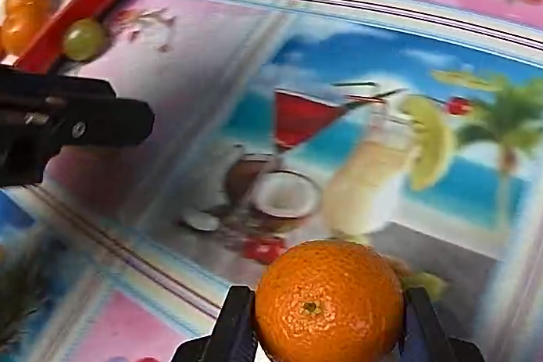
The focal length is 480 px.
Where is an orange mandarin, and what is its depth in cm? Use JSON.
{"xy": [330, 313], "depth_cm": 10.3}
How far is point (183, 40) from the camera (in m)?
0.24
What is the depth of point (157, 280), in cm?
17.1
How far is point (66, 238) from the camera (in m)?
0.19
